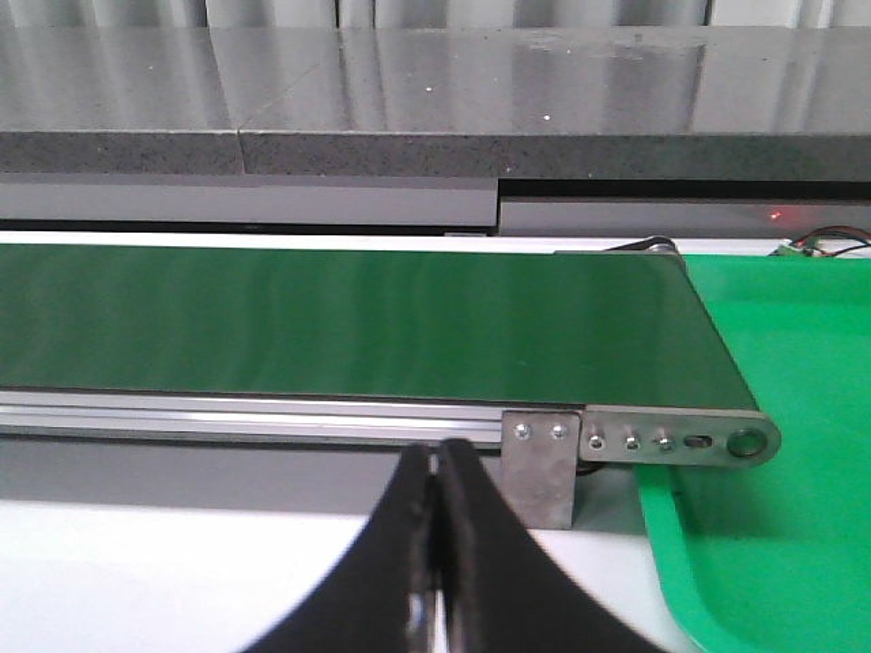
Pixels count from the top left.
how much further does the gripper need to advance to be level with the green tray seen at column 764, row 547
Give it in mm. 142
You're looking through the wrist camera. How would you move to aim straight at the green tray seen at column 764, row 547? Give it in mm. right 145 / down 132
